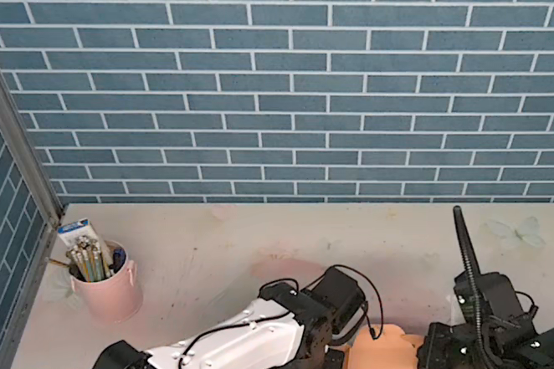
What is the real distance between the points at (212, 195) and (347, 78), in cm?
38.1
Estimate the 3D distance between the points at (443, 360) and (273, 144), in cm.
55.2
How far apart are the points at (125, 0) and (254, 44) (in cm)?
20.6
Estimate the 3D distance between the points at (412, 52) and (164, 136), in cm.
47.4
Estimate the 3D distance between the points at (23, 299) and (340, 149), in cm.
65.9
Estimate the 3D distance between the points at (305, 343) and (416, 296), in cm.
47.3
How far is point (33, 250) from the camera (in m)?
1.22
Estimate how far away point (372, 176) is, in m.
1.21
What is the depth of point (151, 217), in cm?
122.5
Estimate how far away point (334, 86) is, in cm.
105.9
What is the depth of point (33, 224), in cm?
120.9
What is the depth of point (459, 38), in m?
0.99
